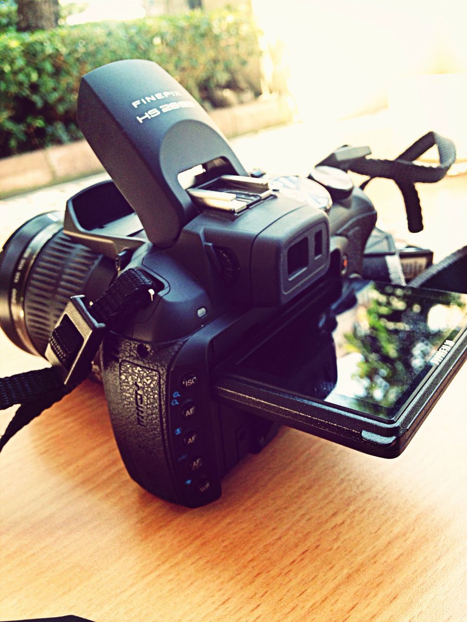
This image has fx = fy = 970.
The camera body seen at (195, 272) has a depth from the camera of 29.4 centimeters.
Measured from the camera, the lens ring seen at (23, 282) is 34.9 centimeters away.
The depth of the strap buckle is 29.0 centimeters.
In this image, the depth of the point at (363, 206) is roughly 35.6 centimeters.
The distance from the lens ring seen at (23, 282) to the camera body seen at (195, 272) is 8.4 centimeters.
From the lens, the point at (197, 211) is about 29.7 centimeters away.
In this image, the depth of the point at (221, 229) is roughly 28.8 centimeters.
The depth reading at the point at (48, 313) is 33.8 centimeters.
